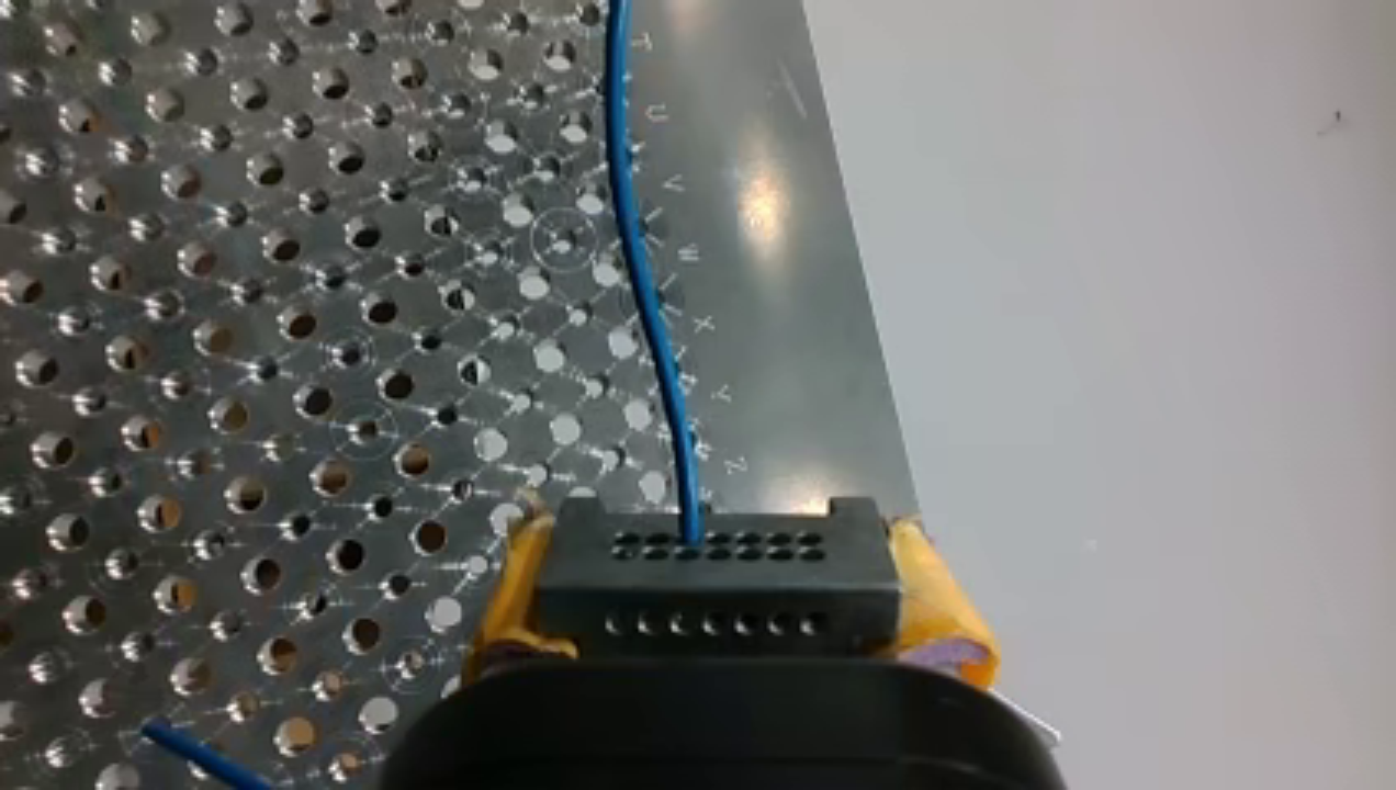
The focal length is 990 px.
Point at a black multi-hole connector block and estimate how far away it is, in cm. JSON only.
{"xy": [781, 590], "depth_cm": 10.8}
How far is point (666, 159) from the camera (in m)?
0.275
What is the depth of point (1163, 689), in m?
0.304
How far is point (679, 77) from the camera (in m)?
0.278
